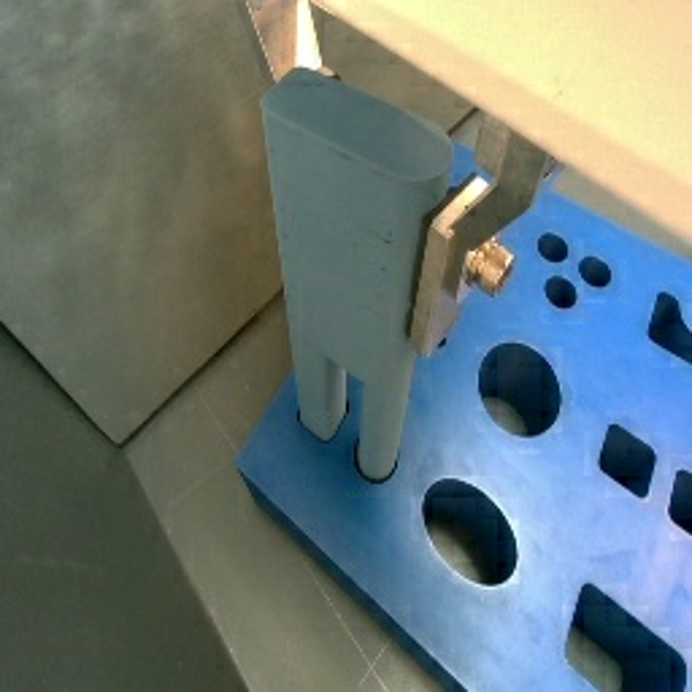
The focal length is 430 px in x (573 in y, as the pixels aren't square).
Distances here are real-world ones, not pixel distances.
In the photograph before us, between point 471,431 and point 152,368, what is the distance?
20.1cm

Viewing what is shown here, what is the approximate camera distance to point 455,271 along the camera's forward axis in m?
0.109

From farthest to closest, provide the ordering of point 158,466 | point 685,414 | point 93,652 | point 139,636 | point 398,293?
point 158,466 → point 685,414 → point 139,636 → point 93,652 → point 398,293

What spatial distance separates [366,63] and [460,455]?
24.8cm

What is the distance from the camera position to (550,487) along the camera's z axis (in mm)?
201

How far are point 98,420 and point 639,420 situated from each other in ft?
1.013

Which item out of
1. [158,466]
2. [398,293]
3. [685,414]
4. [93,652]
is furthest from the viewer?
[158,466]

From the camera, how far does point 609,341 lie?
0.235 meters

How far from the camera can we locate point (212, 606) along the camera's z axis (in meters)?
0.235

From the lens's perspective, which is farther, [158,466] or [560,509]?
[158,466]

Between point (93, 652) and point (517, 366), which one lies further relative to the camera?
point (517, 366)

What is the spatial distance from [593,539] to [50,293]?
1.001ft

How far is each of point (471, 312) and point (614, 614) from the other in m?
0.129

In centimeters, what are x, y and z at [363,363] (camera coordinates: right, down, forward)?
(0.9, 0.4, 15.3)

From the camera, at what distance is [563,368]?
229 millimetres

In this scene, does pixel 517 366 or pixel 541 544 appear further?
pixel 517 366

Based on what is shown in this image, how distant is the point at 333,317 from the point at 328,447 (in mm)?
81

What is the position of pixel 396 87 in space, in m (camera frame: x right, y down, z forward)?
(0.049, -0.164, 0.352)

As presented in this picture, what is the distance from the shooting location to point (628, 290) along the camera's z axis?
9.76 inches

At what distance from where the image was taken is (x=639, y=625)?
18.0 centimetres

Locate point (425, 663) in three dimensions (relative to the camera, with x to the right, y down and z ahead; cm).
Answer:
(4.0, 10.7, 19.1)

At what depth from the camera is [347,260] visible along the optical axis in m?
0.127

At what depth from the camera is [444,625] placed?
18.0 centimetres
